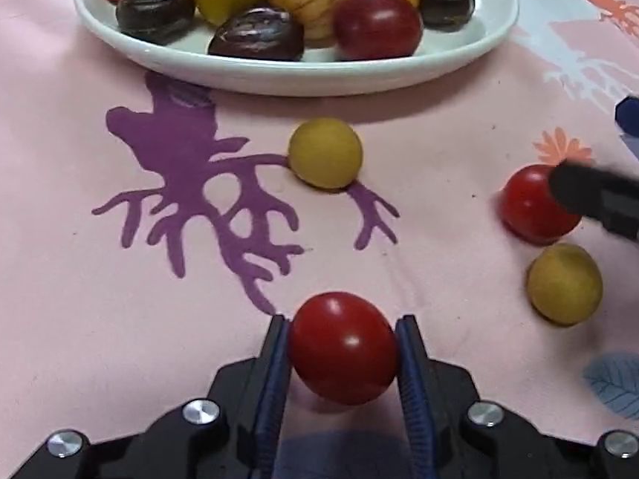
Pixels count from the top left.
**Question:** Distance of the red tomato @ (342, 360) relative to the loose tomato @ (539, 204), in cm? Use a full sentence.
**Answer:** The direct distance between the loose tomato @ (539, 204) and the red tomato @ (342, 360) works out to 9.5 cm.

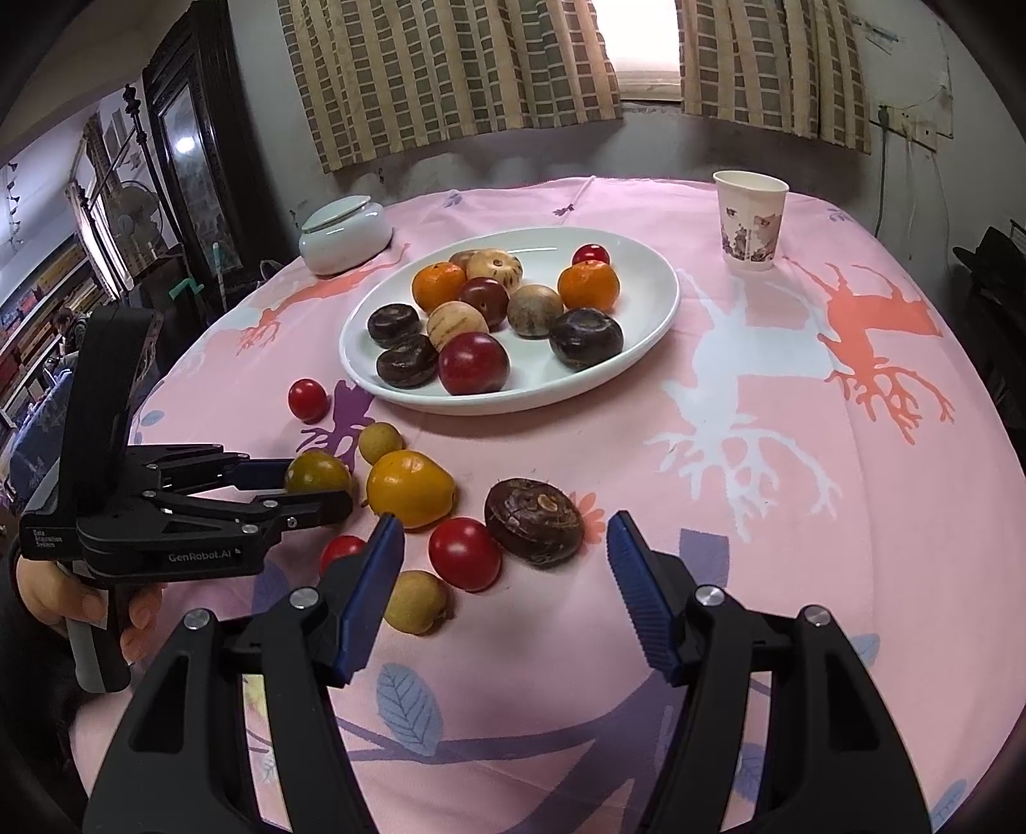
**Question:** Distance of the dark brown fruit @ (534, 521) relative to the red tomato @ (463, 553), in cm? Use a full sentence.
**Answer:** The direct distance between the red tomato @ (463, 553) and the dark brown fruit @ (534, 521) works out to 3.1 cm.

